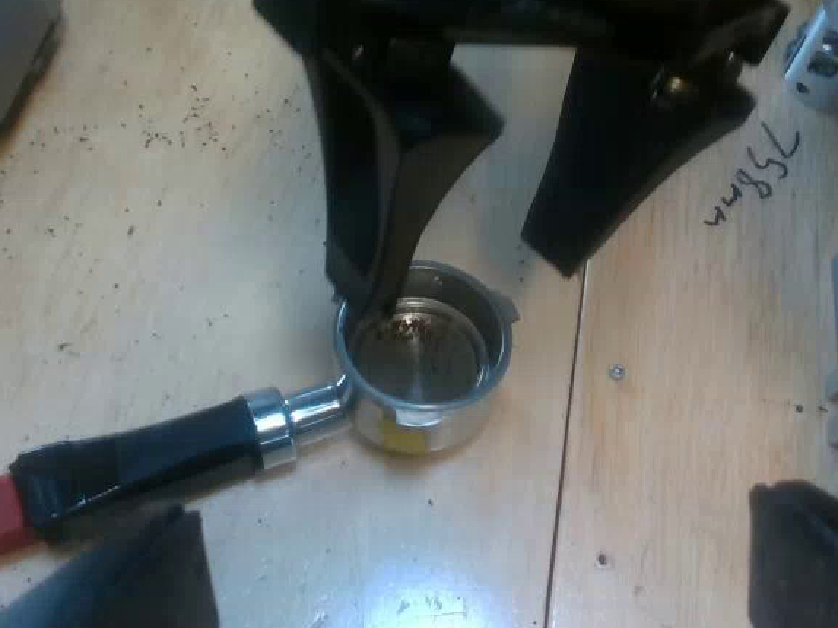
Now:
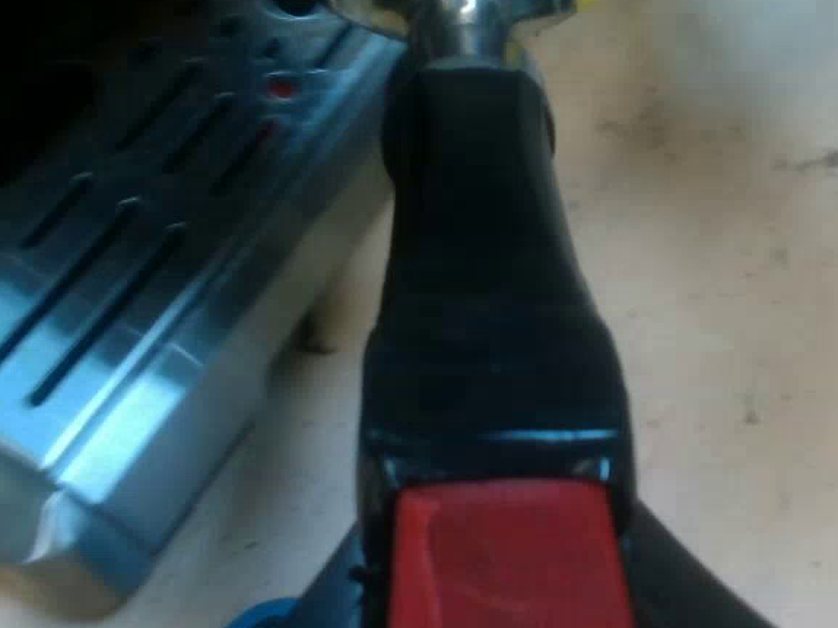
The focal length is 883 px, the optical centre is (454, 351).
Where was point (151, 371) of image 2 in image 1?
out of view
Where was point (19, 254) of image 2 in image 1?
out of view
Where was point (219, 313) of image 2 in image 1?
out of view
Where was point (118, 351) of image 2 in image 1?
out of view
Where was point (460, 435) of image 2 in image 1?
moved
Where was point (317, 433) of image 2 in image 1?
out of view
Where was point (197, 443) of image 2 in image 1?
out of view
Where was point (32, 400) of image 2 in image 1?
out of view
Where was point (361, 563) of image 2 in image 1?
on the gripper
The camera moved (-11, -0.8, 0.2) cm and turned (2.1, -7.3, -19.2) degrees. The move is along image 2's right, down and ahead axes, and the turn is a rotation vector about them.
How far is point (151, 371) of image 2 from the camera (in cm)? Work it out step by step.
In image 1: out of view, so can't triangulate
Depth ≈ 24.1 cm
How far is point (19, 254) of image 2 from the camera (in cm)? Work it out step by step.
In image 1: out of view, so can't triangulate
Depth ≈ 25.0 cm
